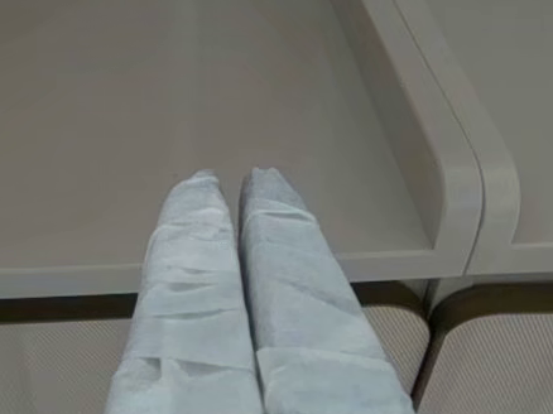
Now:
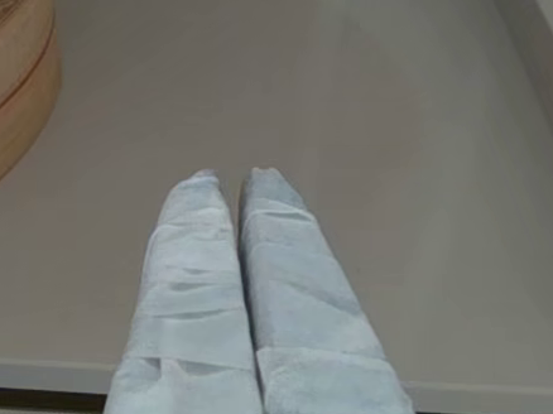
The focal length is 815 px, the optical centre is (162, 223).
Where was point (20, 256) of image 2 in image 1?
out of view
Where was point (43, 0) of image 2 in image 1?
out of view
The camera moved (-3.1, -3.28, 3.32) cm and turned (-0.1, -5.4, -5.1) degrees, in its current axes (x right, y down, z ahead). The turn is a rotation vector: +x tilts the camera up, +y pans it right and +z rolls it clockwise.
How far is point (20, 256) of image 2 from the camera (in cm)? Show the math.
Match in image 1: out of view, so can't triangulate
Depth ≈ 28.7 cm
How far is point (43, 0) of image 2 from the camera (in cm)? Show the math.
Match in image 1: out of view, so can't triangulate
Depth ≈ 32.2 cm
